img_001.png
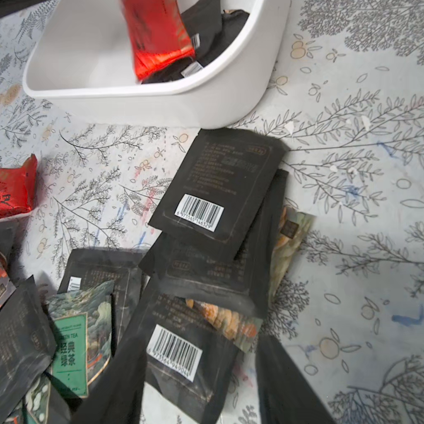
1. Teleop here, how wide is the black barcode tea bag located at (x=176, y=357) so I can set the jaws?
approx. 4.8 centimeters
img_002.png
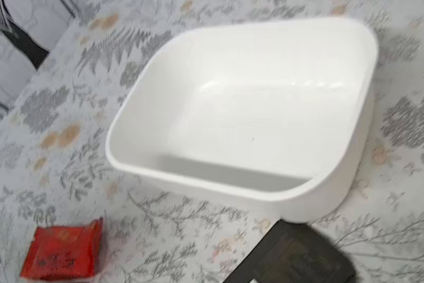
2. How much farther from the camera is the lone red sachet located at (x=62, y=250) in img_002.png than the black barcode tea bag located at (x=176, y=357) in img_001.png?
19.8 centimeters
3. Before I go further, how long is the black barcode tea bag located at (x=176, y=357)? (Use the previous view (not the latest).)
approx. 7.4 centimeters
